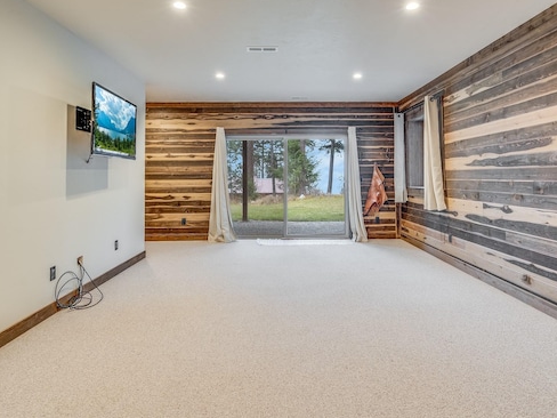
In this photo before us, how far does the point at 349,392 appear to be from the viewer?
167cm

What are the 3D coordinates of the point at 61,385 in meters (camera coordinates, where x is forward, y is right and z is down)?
(1.78, -1.17, 0.96)

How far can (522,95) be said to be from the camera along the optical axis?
112 inches

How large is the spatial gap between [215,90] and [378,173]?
3107 millimetres

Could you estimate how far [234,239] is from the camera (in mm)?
5873

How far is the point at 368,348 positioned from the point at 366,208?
3.93 metres

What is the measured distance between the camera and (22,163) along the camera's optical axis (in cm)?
243

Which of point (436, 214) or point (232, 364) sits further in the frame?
point (436, 214)

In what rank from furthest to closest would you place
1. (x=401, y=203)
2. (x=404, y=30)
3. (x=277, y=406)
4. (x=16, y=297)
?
(x=401, y=203)
(x=404, y=30)
(x=16, y=297)
(x=277, y=406)

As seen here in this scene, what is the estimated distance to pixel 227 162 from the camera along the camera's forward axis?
19.6 ft

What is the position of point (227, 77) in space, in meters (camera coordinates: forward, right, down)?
(4.32, -0.67, -1.76)

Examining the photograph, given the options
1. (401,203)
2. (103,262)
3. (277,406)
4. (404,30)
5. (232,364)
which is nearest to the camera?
(277,406)

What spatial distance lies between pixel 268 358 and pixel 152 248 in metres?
3.89

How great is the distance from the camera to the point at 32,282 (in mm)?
2561

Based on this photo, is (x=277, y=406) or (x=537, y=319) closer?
(x=277, y=406)

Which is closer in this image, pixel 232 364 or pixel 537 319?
pixel 232 364

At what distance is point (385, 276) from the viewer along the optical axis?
366 centimetres

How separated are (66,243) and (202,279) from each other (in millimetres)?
1357

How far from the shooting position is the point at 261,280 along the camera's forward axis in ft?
11.9

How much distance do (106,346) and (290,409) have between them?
1.37 metres

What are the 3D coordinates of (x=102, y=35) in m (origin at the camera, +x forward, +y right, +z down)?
(3.10, -1.67, -1.64)

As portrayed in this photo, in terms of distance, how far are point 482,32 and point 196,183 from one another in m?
4.67

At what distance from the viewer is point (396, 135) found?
5.60 m
